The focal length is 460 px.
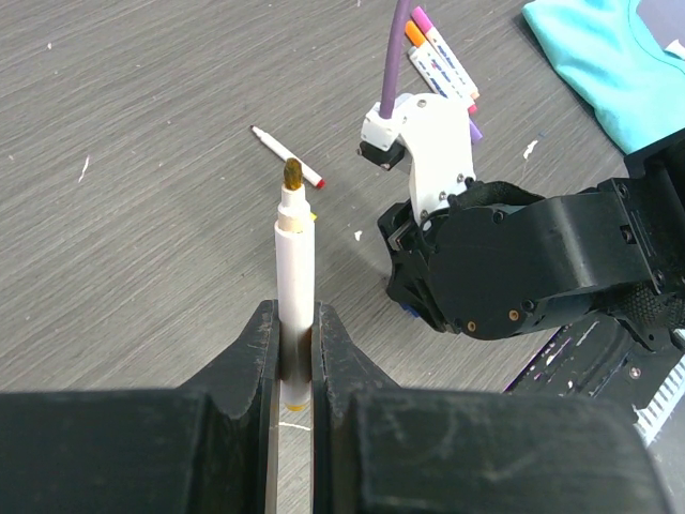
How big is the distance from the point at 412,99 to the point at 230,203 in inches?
7.31

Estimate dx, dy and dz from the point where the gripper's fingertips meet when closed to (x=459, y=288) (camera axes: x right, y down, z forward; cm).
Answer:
(6.7, -0.5, 5.9)

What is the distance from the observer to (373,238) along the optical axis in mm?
430

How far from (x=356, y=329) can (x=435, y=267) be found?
0.190 m

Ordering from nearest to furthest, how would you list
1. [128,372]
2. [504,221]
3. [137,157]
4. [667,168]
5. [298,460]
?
[504,221] → [667,168] → [128,372] → [298,460] → [137,157]

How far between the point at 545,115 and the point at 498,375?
0.306m

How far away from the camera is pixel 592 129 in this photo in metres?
0.565

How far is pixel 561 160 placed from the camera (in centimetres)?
53.4

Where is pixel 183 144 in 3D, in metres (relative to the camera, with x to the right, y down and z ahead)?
(-0.140, -0.100, 0.396)

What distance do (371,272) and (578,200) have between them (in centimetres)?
25.1

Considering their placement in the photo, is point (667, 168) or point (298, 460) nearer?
point (667, 168)

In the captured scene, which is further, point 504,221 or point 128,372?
point 128,372

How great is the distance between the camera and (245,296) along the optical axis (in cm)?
37.5

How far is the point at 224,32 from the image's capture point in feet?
1.454

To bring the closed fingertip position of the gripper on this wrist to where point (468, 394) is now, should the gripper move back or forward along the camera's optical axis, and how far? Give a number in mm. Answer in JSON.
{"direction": "back", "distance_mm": 113}

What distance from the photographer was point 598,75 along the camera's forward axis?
56.0 centimetres

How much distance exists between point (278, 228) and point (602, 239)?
131mm

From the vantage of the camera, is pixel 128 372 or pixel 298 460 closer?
pixel 128 372

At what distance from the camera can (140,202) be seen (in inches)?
14.52

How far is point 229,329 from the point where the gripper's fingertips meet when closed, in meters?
0.231

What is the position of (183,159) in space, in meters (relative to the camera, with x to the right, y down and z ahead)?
(-0.139, -0.085, 0.392)

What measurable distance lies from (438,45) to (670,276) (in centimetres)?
40.1

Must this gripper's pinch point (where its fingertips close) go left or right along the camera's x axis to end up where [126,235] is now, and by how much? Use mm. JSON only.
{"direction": "left", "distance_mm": 157}

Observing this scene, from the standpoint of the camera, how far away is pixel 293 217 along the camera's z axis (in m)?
0.104

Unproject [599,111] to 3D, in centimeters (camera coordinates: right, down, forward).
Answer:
(29.4, -16.7, 56.0)

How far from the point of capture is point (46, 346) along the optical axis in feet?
1.037

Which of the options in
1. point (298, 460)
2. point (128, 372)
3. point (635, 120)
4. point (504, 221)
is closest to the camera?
point (504, 221)
